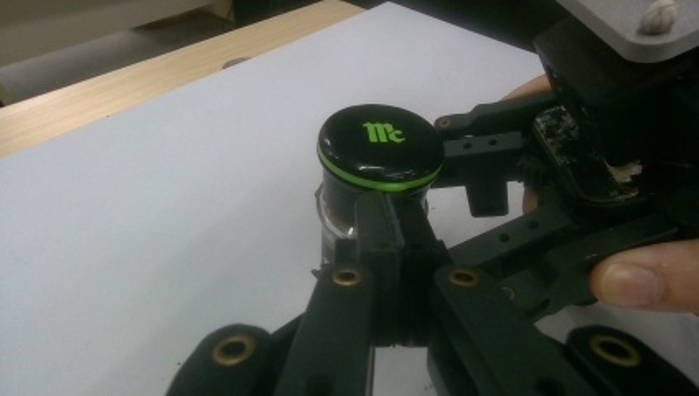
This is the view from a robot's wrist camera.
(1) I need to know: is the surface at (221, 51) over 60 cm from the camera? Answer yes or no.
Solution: no
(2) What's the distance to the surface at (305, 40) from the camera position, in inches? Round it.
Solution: That's 16 in.
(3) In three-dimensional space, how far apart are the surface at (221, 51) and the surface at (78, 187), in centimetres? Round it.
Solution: Approximately 25 cm.
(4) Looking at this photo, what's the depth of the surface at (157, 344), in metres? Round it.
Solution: Roughly 0.17 m from the viewpoint.
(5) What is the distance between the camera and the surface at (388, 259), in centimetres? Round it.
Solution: 8 cm from the camera.
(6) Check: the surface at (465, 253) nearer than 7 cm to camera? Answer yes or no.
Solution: no
